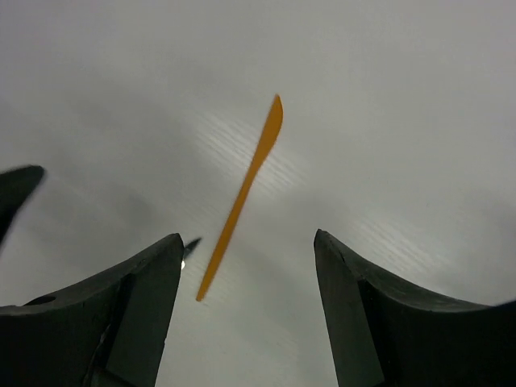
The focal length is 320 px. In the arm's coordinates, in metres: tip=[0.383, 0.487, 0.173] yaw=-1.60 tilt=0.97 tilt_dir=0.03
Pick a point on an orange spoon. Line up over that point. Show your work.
Orange spoon: at (272, 124)
Where the gripper would land: (266, 232)
Gap right in the picture ≈ 0.006 m
Gap up in the picture ≈ 0.093 m
Picture right, in the arm's axes = (cos(yaw), sin(yaw)) = (cos(-1.60), sin(-1.60)) = (-0.029, -1.000)
Picture up, in the arm's axes = (-sin(yaw), cos(yaw)) = (1.000, -0.029)
Move = gap right × picture right + gap up × picture up = 0.006 × (-0.029, -1.000) + 0.093 × (1.000, -0.029) = (0.093, -0.009) m
New position = tip + move = (0.383, 0.487) + (0.093, -0.009) = (0.476, 0.478) m
Distance to move = √(0.093² + (-0.009)²) = 0.093 m
Lined up already (within 0.02 m)? 0.093 ≥ 0.02, so no
